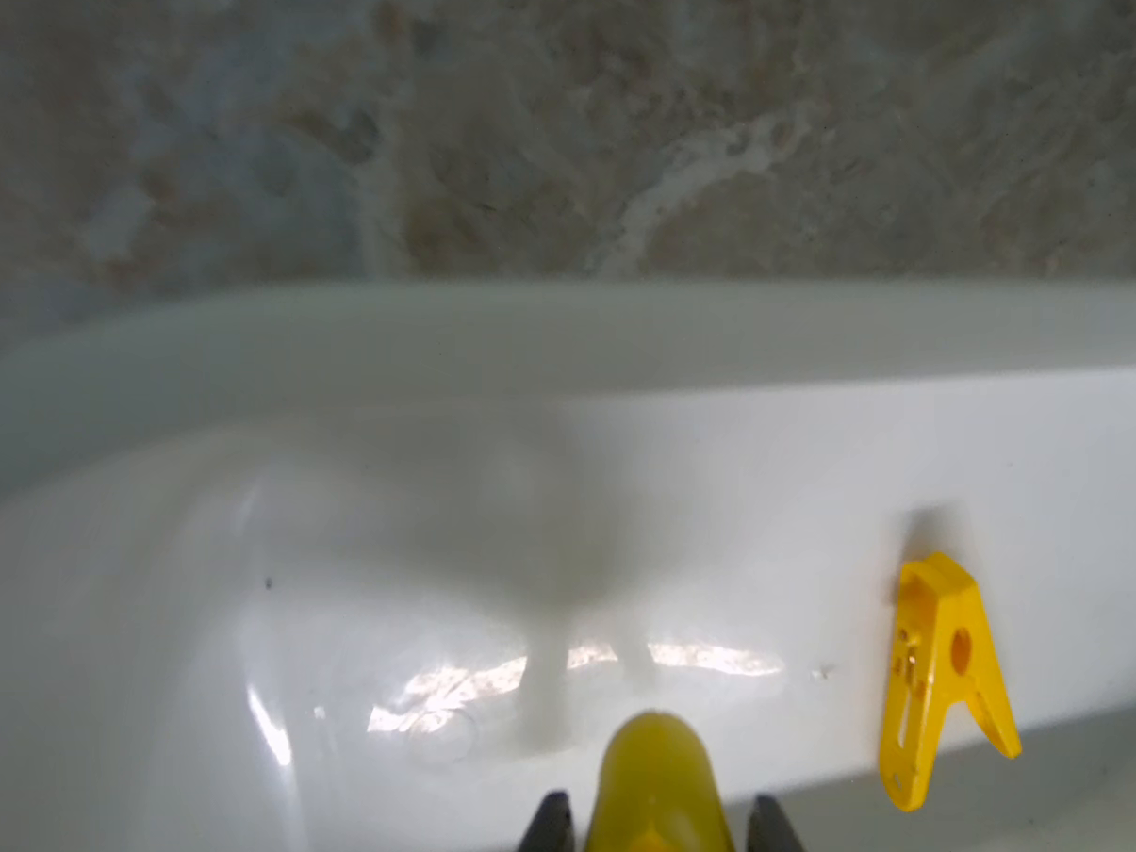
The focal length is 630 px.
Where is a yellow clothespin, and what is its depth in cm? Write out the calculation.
Location: (942, 656)
Edges: (887, 692), (997, 662)
Size in the image = √((997 − 887)² + (692 − 662)²) = 114 px
Physical size ≈ 2.4 cm
Distance = focal length × physical size ÷ size in the image = 630 × 2.4 ÷ 114 = 13.3 cm
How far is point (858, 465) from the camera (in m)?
0.12
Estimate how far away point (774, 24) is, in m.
0.10
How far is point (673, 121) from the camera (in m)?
0.10
